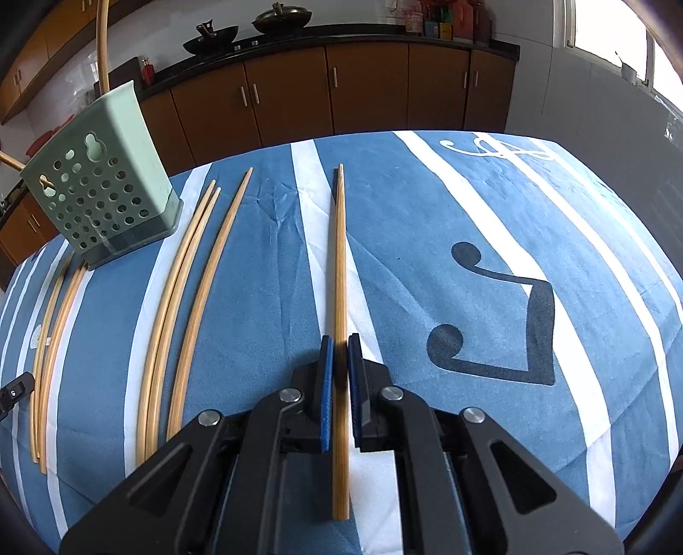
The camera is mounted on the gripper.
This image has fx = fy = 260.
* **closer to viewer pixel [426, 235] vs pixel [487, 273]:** pixel [487, 273]
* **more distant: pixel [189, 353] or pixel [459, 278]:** pixel [459, 278]
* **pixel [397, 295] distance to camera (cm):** 14.6
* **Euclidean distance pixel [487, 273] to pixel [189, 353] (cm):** 18.7
